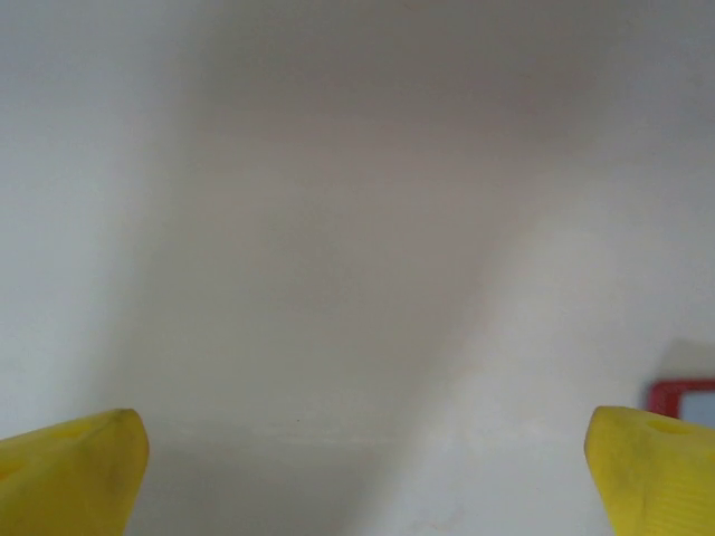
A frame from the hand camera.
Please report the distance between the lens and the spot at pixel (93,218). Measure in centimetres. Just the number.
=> 14.7
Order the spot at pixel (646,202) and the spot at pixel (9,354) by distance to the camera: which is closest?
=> spot at pixel (9,354)
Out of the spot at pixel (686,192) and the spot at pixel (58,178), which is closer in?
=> spot at pixel (58,178)
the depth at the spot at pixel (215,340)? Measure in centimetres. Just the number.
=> 15.5
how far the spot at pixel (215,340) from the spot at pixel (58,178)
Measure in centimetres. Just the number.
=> 7.5
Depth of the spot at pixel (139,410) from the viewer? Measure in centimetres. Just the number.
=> 15.4
